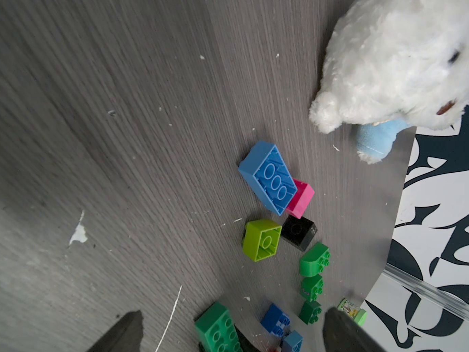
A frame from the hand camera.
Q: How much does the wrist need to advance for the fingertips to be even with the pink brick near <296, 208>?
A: 13.3 cm
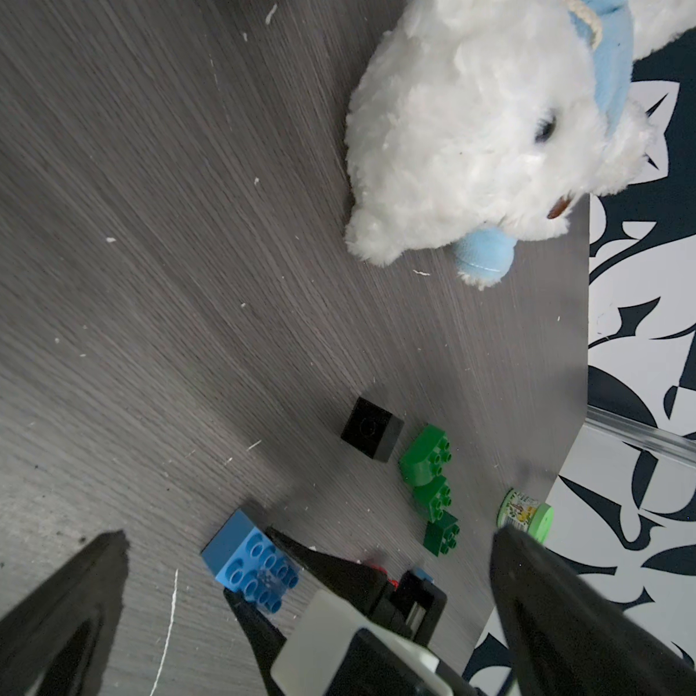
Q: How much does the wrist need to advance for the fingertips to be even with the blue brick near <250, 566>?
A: 8.2 cm
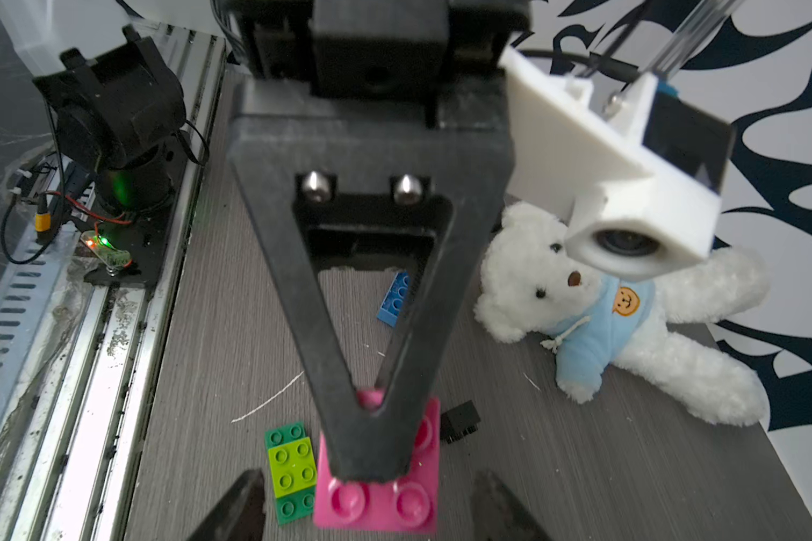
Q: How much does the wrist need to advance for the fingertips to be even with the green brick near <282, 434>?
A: 15.3 cm
